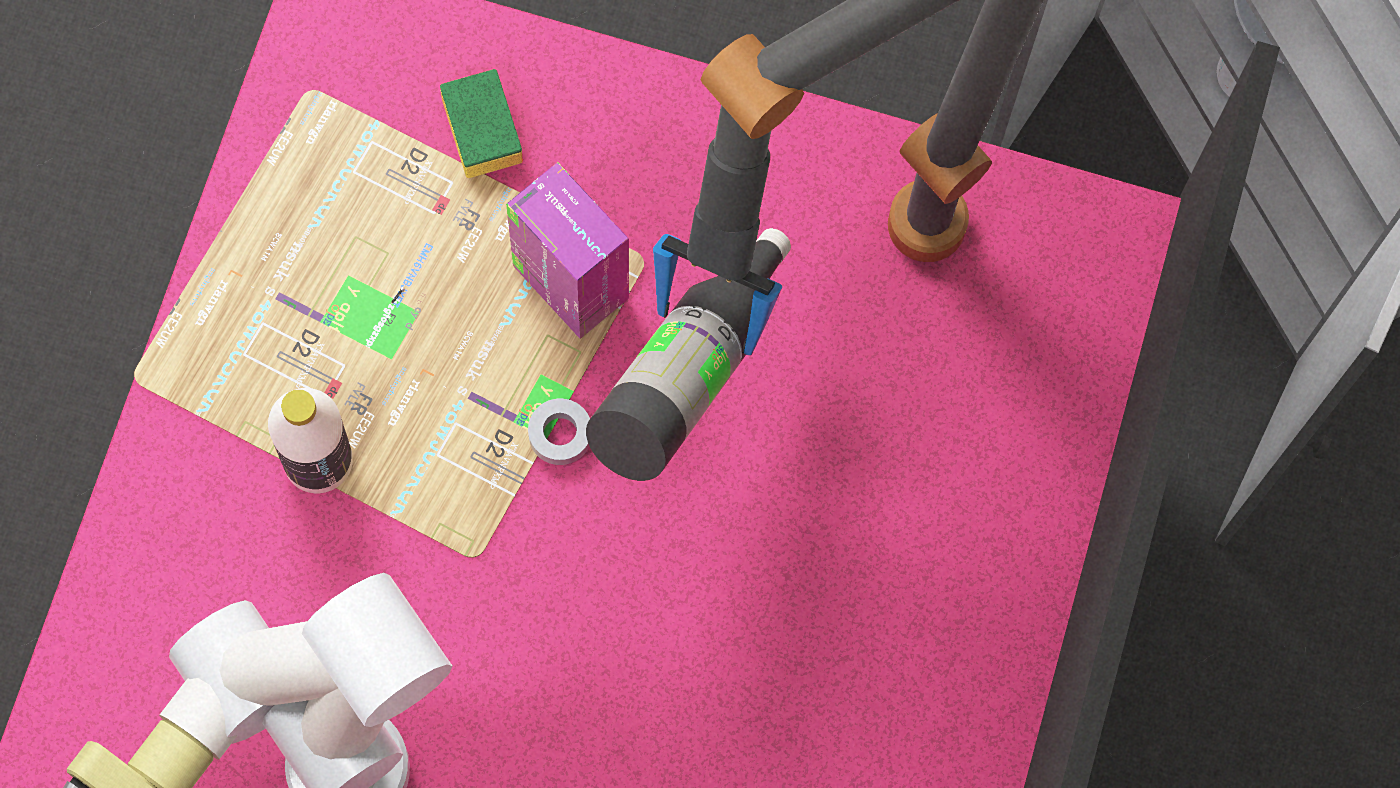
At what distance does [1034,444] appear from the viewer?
2.885 metres

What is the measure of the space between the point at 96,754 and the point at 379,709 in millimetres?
300

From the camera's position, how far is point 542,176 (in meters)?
2.763

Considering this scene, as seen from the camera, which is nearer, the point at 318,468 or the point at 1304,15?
the point at 318,468

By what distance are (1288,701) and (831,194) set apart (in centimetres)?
104.1

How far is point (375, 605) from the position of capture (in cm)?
242.0

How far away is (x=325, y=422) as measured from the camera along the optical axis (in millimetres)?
2721

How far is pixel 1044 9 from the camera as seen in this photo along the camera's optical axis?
3312mm

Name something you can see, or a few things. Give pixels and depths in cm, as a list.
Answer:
- sponge (481,123): 292.4 cm
- bottle (679,371): 259.8 cm

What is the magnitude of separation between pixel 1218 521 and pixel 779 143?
98.5 cm

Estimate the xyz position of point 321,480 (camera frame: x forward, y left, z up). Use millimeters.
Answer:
(2812, 350, -80)

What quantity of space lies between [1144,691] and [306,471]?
1255mm

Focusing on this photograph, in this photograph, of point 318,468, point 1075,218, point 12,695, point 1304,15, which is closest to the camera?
point 318,468

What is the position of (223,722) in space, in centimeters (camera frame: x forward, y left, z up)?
(259.6, 40.7, -28.0)

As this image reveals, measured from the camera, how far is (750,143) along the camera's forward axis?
8.144 ft

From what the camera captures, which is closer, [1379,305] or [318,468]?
[318,468]

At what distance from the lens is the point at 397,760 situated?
2.632 metres

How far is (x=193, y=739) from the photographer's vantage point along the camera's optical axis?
2590 millimetres
